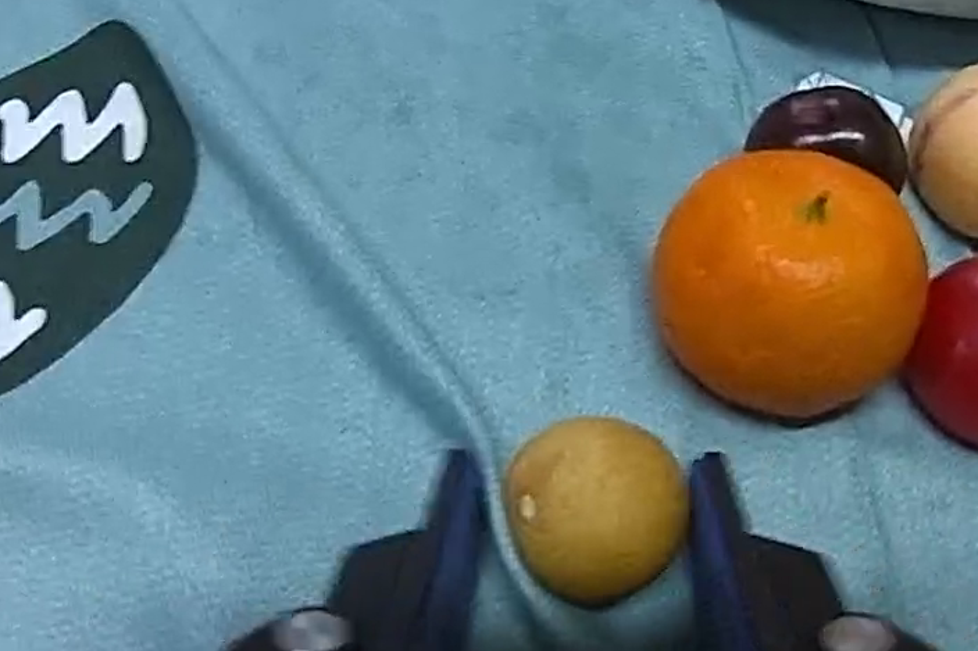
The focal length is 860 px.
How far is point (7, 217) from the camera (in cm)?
14.6
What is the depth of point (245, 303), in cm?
14.1
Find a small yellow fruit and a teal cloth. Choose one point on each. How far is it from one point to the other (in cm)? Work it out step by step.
Small yellow fruit: pixel (596, 510), depth ~ 10.9 cm
Teal cloth: pixel (249, 156), depth ~ 16.0 cm
Difference across the image ~ 8.7 cm
Depth difference = 16.0 - 10.9 = 5.1 cm
Distance = sqrt(difference across the image**2 + depth difference**2) = sqrt(8.7**2 + 5.1**2) = 10.1 cm
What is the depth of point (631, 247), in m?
0.157
